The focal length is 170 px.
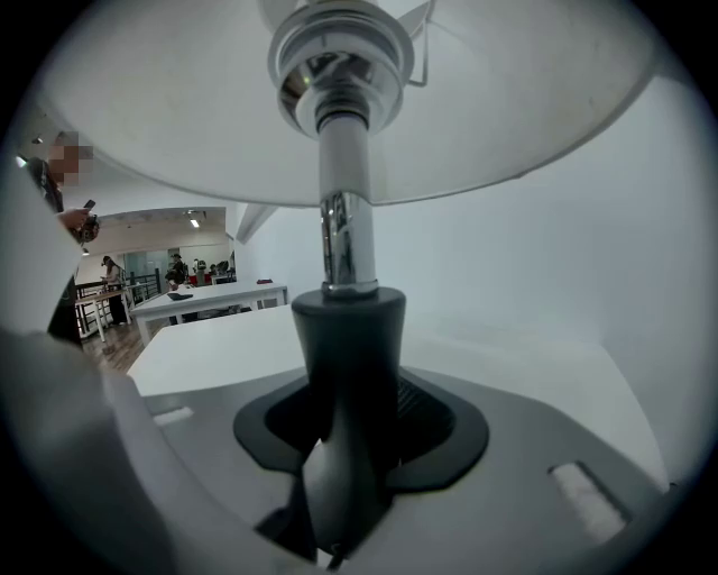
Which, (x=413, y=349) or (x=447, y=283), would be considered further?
(x=447, y=283)

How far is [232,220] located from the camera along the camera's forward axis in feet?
8.432

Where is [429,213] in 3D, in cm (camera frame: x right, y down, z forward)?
(14.2, -15.0, 33.3)

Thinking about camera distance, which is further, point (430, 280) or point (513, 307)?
point (430, 280)

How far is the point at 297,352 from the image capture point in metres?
0.253

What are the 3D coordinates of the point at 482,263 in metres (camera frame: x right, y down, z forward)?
(0.219, -0.037, 0.268)

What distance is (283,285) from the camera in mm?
1103

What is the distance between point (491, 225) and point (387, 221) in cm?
24.6

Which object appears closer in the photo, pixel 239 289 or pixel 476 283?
pixel 476 283

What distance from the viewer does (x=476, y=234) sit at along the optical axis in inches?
10.58

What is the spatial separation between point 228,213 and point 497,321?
12.519ft

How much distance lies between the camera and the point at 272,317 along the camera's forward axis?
422 mm

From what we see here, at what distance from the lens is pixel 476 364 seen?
0.185m

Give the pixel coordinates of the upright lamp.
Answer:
[346,243]

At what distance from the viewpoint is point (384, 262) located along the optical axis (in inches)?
17.50

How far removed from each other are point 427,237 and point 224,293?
1.157 metres

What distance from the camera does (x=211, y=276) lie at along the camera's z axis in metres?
3.162

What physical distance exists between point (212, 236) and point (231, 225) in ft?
3.570
